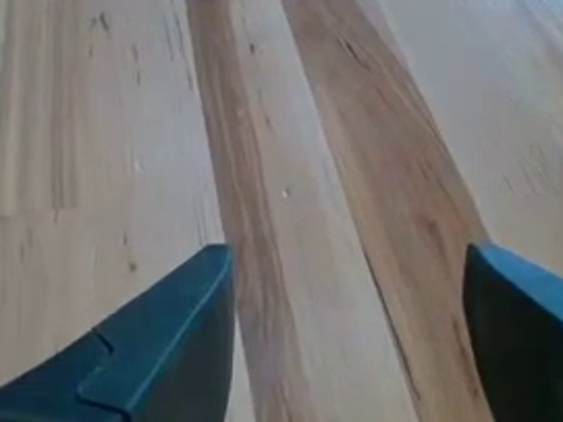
camera to pixel 300,169 distance pls
Measure in inches. Tell me briefly.
Somewhere near 9.7 inches.
camera to pixel 248,161 distance pls
Measure in inches. Tell me briefly.
Somewhere near 9.8 inches.
camera to pixel 200,319 distance pls
Measure in inches. Tell me briefly.
Somewhere near 3.2 inches.
camera to pixel 389,302 distance pls
Measure in inches. Tell me briefly.
Somewhere near 8.4 inches.
